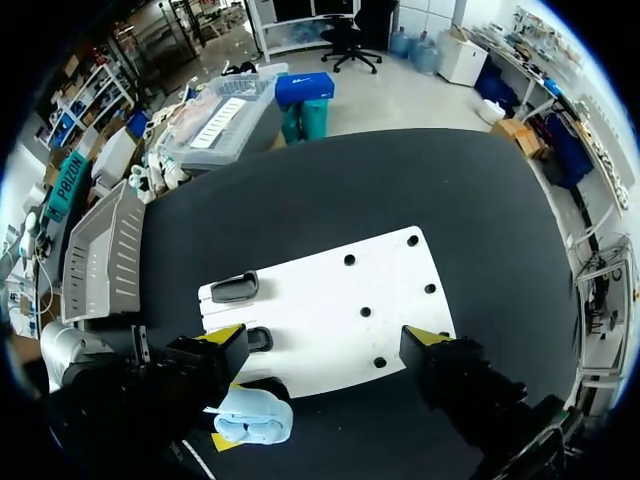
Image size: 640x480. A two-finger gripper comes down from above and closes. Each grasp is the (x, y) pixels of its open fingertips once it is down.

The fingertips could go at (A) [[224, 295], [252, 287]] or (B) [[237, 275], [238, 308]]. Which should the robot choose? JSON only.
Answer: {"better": "B", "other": "too_narrow"}

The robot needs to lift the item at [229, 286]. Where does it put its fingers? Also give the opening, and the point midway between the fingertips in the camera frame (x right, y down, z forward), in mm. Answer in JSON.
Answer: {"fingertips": [[238, 271], [245, 310]], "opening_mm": 49, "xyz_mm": [-97, 46, 230]}

